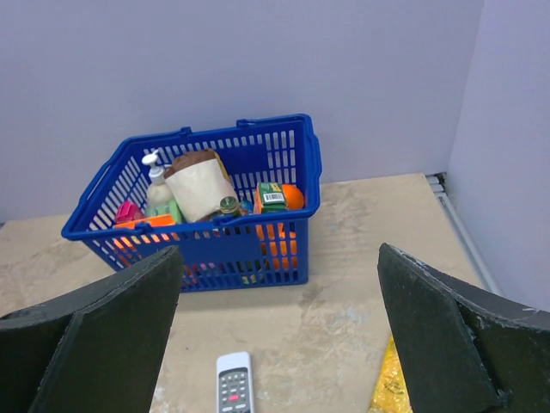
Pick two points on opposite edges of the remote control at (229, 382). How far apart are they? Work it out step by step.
Physical size ≈ 5.2 cm
Endpoints: (217, 382), (252, 382)
Size in the image = 252 − 217 = 35 px
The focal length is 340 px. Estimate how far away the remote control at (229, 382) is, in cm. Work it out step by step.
Depth = focal length × physical size ÷ size in the image = 340 × 5.2 ÷ 35 = 50.5 cm
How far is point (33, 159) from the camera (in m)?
0.784
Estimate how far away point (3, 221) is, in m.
0.916
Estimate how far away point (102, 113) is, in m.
0.705
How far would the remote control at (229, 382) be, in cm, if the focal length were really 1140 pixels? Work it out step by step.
Depth = focal length × physical size ÷ size in the image = 1140 × 5.2 ÷ 35 = 169.4 cm
